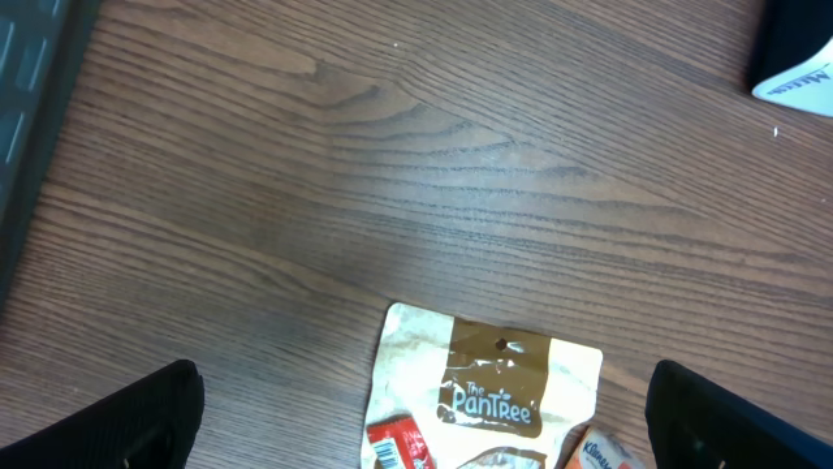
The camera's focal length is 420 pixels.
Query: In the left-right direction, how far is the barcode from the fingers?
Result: Left 0.8 in.
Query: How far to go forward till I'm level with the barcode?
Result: 4.2 in.
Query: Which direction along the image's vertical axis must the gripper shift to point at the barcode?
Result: Down.
